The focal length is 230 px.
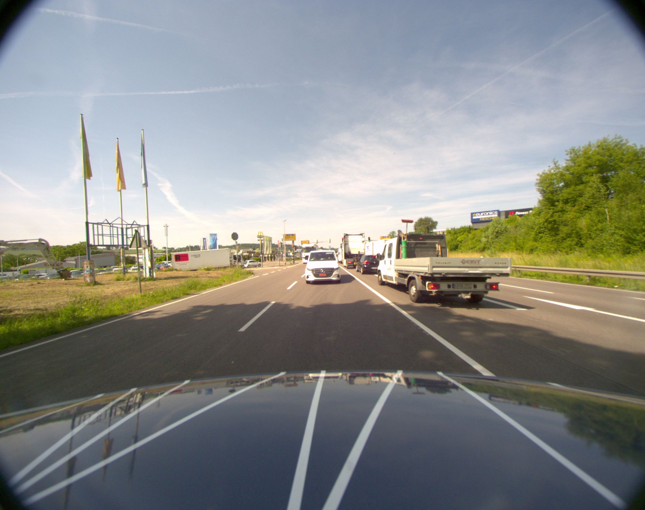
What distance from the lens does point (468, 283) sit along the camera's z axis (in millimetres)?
5711

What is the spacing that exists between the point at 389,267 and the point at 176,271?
25.6 metres

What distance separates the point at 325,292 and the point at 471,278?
5.80 metres

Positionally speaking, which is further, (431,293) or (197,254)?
(197,254)

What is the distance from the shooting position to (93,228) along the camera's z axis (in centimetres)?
1584

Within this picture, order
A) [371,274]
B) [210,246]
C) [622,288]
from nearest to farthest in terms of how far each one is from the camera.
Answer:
[622,288] < [371,274] < [210,246]

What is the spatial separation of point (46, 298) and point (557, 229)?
44.9 m

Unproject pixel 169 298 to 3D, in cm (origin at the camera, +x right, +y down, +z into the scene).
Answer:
(-657, 172, 965)

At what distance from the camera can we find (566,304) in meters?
7.52

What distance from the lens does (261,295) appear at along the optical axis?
10.1 meters

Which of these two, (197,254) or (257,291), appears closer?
(257,291)

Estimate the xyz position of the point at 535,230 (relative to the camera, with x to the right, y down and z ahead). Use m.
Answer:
(28.51, -3.65, 30.49)

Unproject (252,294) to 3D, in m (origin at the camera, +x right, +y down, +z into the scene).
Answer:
(-3.24, 1.68, 10.25)

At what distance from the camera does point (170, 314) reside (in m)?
7.21

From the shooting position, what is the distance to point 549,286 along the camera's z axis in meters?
11.5

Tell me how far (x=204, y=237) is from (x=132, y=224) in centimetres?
4916

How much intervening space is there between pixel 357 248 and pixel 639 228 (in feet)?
74.2

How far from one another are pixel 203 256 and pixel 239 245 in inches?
346

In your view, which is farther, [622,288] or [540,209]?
[540,209]

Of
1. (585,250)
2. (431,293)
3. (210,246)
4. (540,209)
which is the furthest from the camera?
(210,246)

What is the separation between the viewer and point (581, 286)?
11608 mm

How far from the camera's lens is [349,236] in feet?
89.7

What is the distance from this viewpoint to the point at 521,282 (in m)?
13.1
